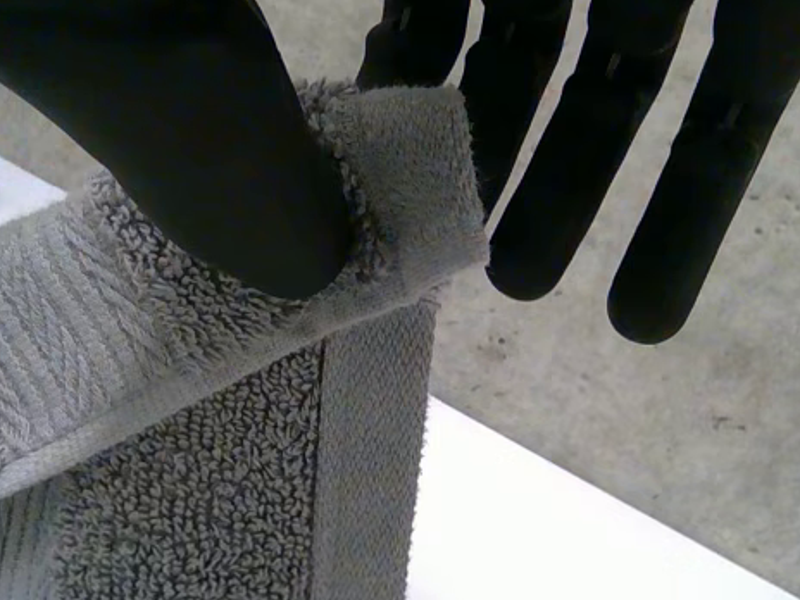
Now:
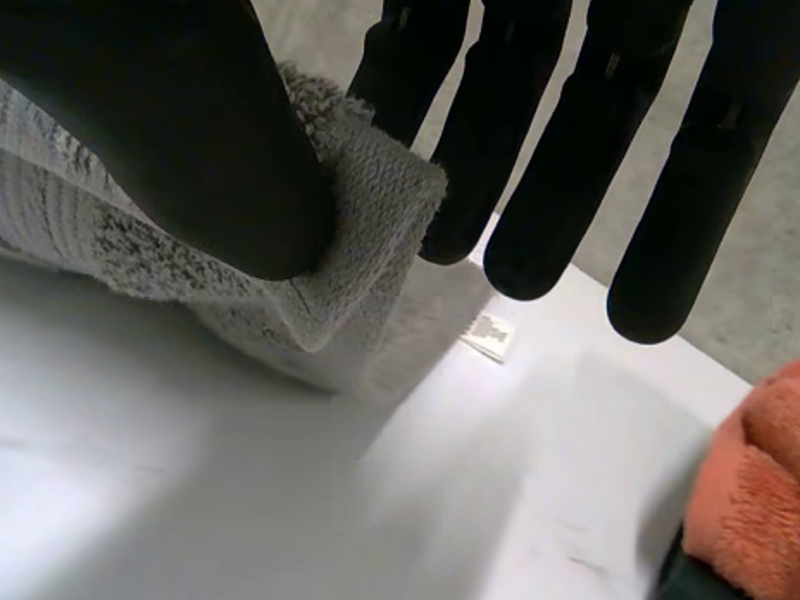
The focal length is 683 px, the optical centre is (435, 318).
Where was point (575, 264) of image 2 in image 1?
[600, 488]
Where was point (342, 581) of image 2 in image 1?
out of view
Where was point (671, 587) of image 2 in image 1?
out of view
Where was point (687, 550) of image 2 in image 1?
out of view
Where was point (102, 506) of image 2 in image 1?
out of view
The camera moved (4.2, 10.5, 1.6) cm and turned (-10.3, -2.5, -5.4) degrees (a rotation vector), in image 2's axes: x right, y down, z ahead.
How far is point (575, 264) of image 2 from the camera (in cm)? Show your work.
Same point in image 1: (600, 488)
Lens distortion: small
Without the rotation = (600, 488) rotated by (10.3, 2.5, 5.4) degrees = (616, 379)
Parallax in y = 379 - 264 = 115 px
Pixels from centre = 379 - 318 = 61 px
Depth = (focal length · move down - pixels from centre · move ahead) / parallax = (683 · 10.5 - 61 · 1.6) / 115 = (7171.5 - 97.6) / 115 = 7073.9 / 115 = 61.5 cm
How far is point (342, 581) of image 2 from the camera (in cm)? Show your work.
Same point in image 1: out of view, so can't triangulate
Depth by eye ≈ 18.6 cm
